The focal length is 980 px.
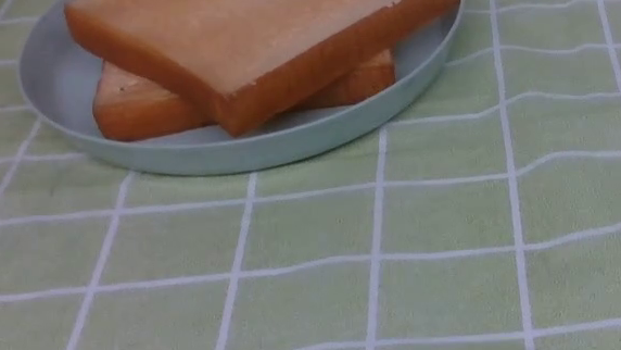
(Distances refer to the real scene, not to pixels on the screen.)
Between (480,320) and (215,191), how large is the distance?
123 millimetres

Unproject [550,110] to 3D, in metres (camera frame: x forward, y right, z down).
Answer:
(0.369, 0.090, -0.025)

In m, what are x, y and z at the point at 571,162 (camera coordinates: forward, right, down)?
(0.341, 0.091, -0.005)

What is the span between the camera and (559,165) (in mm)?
341

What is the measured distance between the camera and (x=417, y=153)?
36.5 centimetres

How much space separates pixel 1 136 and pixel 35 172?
0.117 ft

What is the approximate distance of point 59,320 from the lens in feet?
1.094

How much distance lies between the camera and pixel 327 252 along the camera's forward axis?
0.331 meters

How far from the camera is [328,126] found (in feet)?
1.196

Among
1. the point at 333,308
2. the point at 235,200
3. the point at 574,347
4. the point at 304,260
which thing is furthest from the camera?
the point at 235,200

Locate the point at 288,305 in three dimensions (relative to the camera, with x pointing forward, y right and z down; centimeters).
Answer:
(31.5, -0.7, 4.1)

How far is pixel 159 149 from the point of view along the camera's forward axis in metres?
0.374

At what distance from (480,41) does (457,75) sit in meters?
0.027

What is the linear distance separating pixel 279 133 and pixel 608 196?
4.71 inches

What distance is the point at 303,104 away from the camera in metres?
0.392

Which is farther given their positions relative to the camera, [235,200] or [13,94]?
[13,94]

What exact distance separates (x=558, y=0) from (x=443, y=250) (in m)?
0.166

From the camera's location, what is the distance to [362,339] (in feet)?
0.972

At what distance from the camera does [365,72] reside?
385 mm

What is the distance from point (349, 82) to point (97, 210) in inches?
4.11

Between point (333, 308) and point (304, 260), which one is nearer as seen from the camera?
point (333, 308)

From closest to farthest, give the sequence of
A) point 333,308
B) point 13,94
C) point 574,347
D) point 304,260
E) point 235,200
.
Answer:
point 574,347, point 333,308, point 304,260, point 235,200, point 13,94

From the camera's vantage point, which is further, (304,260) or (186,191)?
(186,191)
